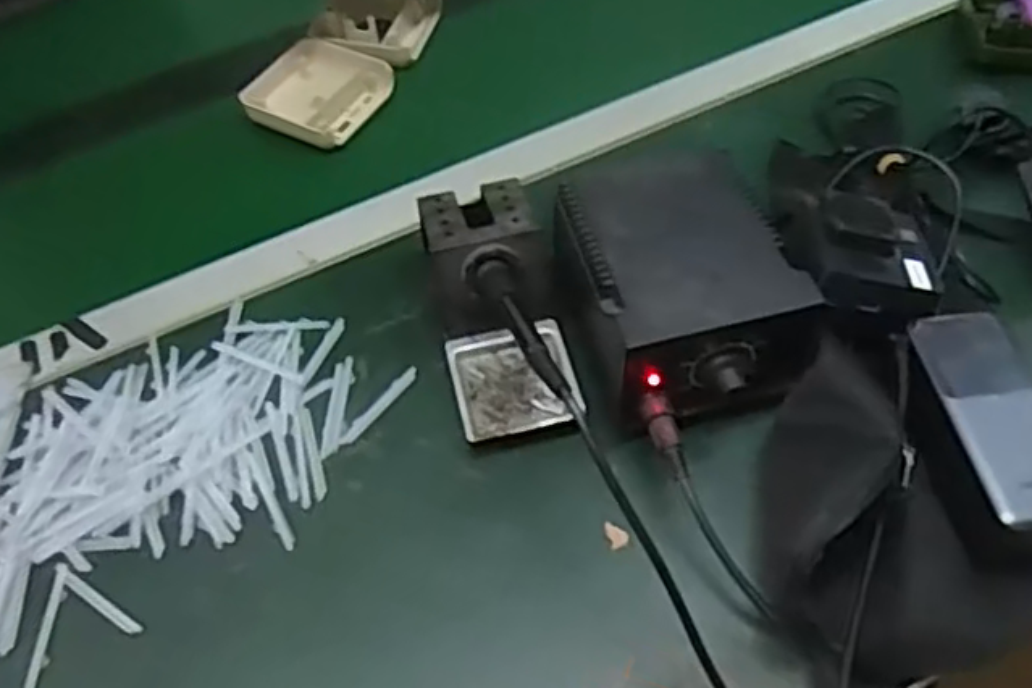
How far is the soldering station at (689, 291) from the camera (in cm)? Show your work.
Endpoints: (640, 157), (743, 406)
Real size ≈ 16.1 cm
Size in the image = sqrt((743 - 640)^2 + (406 - 157)^2) = 269 px
Focal length ≈ 960 px
Distance = focal length * real size / size in the image = 960 * 16.1 / 269 = 57.5 cm
